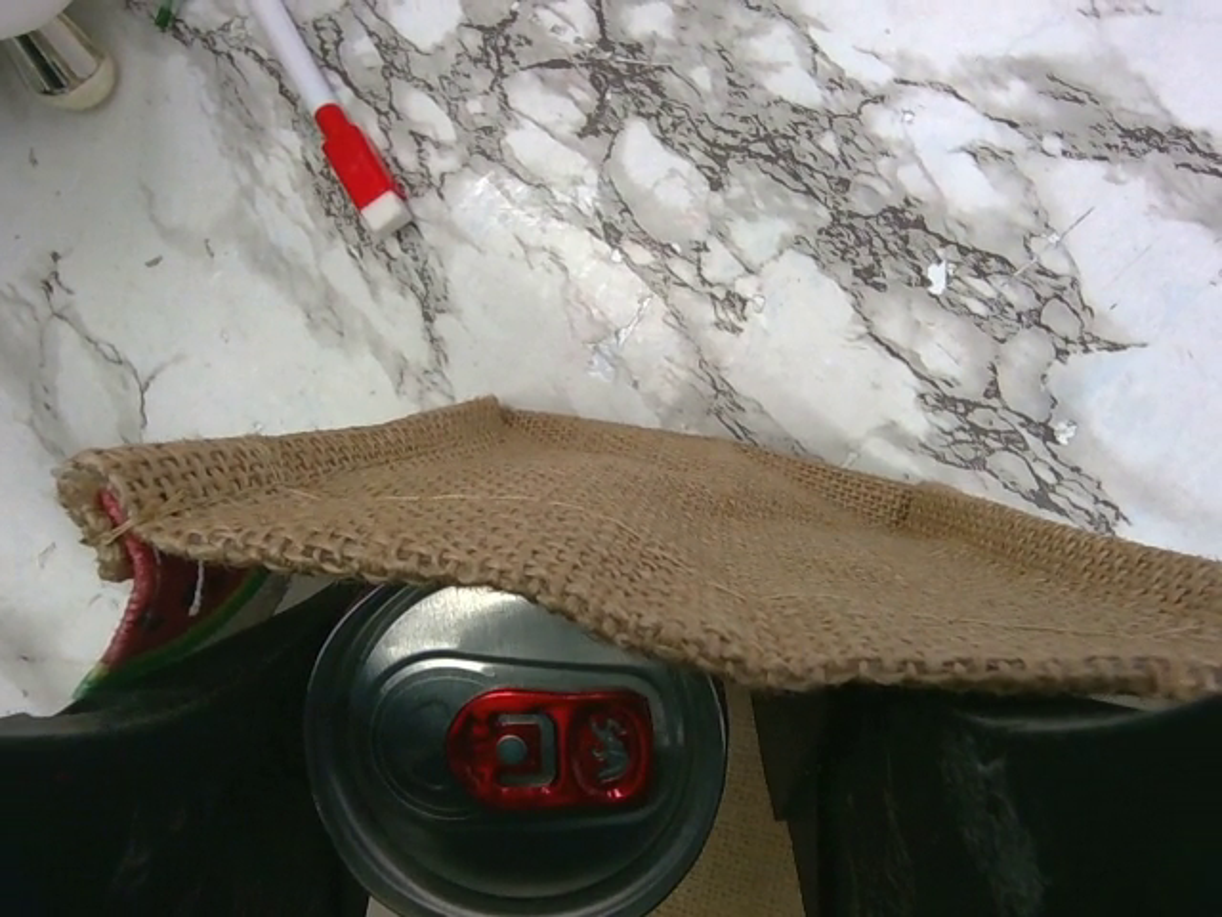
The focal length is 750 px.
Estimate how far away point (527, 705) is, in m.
0.097
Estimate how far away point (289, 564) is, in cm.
7.9
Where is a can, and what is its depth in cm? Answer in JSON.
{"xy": [411, 709], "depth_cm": 9.7}
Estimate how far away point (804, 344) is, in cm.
21.6
